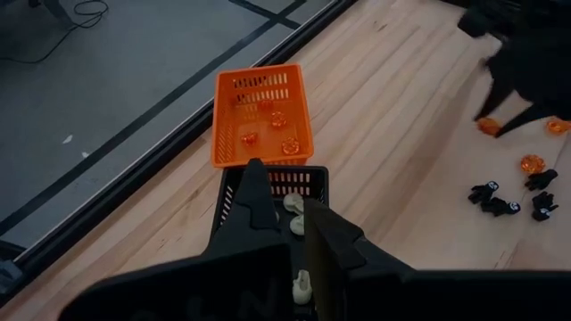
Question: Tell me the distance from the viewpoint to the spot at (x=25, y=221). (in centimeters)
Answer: Maybe 133.0 cm.

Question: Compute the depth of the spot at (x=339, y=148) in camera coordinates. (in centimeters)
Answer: Maybe 38.5 cm.

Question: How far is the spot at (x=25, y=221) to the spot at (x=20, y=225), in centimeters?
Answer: roughly 2.3 cm

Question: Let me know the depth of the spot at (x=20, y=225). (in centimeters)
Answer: Roughly 132.1 cm.

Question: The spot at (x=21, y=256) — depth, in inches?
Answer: Estimated at 12.6 in.

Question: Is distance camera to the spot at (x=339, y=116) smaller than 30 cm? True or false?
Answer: False.

